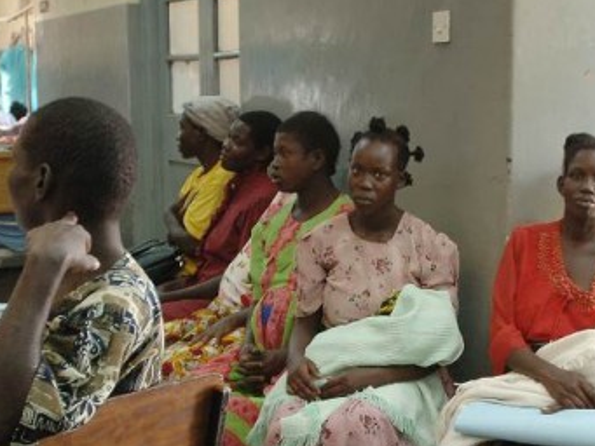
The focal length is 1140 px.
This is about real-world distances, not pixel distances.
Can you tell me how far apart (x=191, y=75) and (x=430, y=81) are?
121 inches

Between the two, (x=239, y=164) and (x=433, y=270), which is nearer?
(x=433, y=270)

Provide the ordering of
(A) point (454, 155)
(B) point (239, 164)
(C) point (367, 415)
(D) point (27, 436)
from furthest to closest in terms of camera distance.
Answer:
(B) point (239, 164)
(A) point (454, 155)
(C) point (367, 415)
(D) point (27, 436)

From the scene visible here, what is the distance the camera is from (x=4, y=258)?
7110 millimetres

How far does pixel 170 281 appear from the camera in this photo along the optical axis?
5265 millimetres

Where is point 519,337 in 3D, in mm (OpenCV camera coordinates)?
(652, 335, 3299)

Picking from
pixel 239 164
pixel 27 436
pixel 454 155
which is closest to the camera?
pixel 27 436

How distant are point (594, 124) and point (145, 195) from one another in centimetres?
422

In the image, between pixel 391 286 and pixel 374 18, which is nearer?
pixel 391 286

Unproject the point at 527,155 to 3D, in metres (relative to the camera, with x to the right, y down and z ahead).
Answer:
(0.73, -0.21, 3.56)

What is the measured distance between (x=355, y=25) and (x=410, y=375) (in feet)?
5.09

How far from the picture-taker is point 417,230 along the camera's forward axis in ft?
11.9

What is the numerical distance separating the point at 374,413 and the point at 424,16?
1.45 m

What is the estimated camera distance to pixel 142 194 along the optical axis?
24.3 ft

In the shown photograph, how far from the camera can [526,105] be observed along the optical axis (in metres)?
3.53

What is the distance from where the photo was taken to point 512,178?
11.7 feet

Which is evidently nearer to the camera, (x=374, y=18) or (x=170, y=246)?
(x=374, y=18)

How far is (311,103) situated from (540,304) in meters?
1.75

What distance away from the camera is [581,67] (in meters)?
3.58

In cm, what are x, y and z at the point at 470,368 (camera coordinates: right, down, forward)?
(60, 50, 389)

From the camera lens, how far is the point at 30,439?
6.10 feet

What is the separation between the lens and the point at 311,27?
474cm

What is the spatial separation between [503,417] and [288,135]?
1.49m
